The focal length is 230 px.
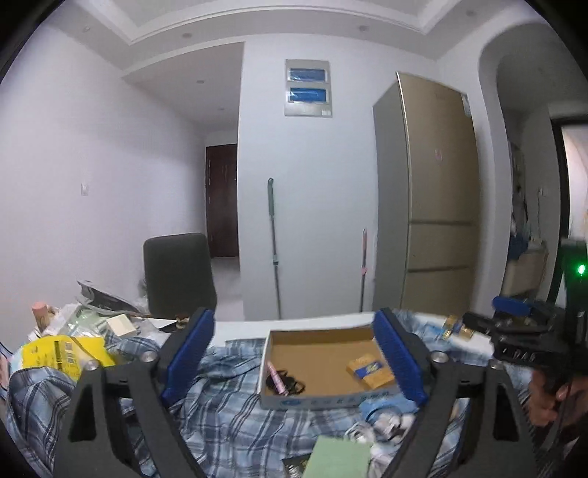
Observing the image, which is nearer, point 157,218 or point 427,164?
point 427,164

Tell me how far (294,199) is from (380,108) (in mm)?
851

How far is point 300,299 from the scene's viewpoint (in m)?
1.583

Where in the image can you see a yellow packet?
[63,355]

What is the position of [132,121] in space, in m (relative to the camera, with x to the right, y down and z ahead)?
(-1.666, -1.308, 1.598)

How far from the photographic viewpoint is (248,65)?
49.03 inches

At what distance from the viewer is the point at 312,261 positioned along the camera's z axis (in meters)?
1.535

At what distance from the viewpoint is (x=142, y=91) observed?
160.6 centimetres

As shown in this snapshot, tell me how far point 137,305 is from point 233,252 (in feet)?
7.943

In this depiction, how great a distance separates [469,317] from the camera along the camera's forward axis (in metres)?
0.170

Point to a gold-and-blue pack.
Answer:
(369,373)

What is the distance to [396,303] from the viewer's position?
1.169 metres

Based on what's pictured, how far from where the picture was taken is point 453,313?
3.603 ft

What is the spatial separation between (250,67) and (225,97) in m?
1.376

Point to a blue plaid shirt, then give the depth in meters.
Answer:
[228,412], 0.266 meters

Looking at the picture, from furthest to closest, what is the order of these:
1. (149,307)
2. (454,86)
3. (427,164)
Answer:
(454,86)
(149,307)
(427,164)

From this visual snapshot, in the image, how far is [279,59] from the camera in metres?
1.242

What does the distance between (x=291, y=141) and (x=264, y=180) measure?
32.4 centimetres

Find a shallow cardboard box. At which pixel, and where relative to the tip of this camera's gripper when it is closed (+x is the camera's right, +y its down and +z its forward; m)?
(320, 333), offset (0.056, 0.144, 0.321)

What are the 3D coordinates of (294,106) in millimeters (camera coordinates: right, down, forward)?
(6, -975, 1332)

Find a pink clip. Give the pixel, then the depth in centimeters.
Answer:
(279,383), 32.0 centimeters

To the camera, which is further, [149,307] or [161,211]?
[161,211]
